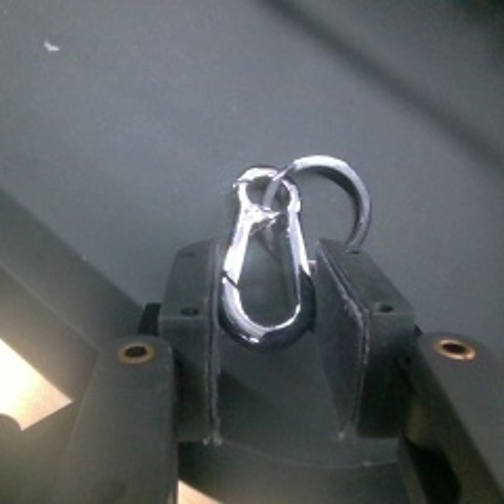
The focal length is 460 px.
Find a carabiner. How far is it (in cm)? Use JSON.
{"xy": [261, 337], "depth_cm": 9.9}
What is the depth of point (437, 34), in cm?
12.7
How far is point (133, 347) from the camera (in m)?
0.073
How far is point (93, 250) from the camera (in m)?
0.127
